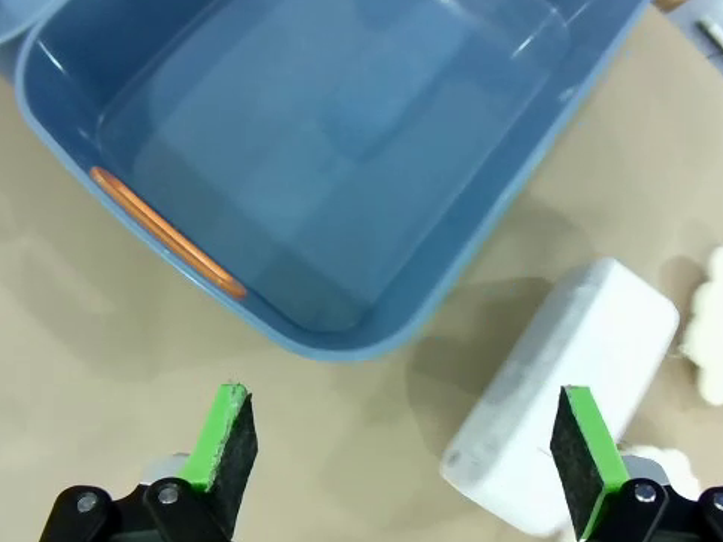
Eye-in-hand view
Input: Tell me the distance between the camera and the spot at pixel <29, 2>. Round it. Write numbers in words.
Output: Twenty-six centimetres
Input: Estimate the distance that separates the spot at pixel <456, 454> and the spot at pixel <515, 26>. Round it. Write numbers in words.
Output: Twenty-five centimetres
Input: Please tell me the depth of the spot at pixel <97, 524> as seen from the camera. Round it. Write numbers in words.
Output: Eight centimetres
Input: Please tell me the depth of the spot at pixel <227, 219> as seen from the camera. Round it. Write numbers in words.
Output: Twenty-seven centimetres
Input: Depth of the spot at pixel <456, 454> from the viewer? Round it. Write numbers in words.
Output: Twenty-six centimetres
